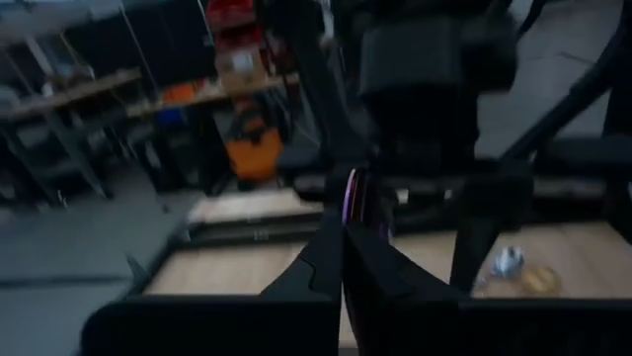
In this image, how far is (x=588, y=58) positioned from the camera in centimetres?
342.1

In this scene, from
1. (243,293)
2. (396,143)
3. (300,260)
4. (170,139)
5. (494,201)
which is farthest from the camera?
(170,139)

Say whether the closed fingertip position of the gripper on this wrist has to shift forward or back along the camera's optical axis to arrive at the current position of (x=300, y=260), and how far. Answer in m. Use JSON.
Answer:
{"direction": "back", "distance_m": 0.036}

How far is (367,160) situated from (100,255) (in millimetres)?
2678

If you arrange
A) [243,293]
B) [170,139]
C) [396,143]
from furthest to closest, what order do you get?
[170,139] → [243,293] → [396,143]

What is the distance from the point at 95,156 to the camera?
3.33m

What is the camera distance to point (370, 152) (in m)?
0.19

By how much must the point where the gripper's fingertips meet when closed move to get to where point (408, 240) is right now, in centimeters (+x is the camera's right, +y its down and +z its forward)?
(13.3, 7.6, 39.6)

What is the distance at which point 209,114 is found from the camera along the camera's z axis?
3.05 metres

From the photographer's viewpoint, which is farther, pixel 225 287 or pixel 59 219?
pixel 59 219

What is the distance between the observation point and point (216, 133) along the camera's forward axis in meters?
2.96

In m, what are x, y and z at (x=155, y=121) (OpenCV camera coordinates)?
(-1.592, -0.585, 3.117)

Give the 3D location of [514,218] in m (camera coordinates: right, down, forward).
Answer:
(0.101, 0.019, 0.163)

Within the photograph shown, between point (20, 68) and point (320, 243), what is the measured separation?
14.901ft

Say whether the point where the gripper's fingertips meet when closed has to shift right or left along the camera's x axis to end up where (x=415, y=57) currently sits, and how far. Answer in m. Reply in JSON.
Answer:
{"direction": "right", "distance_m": 0.034}

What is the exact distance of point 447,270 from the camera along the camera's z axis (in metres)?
0.44

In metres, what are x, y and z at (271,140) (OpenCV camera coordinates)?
(-0.378, -0.322, 2.581)

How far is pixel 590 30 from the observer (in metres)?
4.12

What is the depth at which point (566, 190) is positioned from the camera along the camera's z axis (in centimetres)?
16.9

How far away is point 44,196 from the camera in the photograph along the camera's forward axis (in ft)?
10.54

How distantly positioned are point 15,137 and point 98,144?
0.65 metres

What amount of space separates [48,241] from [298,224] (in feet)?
9.96

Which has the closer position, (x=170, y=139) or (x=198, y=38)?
(x=170, y=139)

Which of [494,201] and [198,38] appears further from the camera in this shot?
[198,38]

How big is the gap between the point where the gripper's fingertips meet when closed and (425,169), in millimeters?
92

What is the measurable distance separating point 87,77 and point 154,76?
91.0cm

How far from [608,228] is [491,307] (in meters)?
0.56
